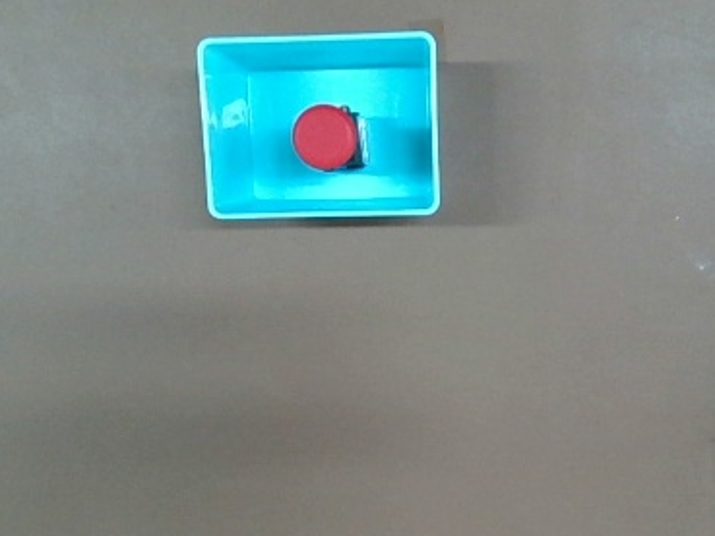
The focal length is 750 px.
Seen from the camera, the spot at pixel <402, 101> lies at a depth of 526 millimeters.
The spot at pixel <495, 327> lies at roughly 534 millimeters from the camera.
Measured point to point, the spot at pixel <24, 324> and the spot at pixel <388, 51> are 337 millimeters apart.
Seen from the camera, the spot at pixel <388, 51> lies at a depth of 482 millimeters.
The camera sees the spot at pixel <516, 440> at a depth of 541 millimeters.
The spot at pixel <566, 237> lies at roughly 519 millimeters from the camera.
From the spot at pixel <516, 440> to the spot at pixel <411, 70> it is 275 millimeters.
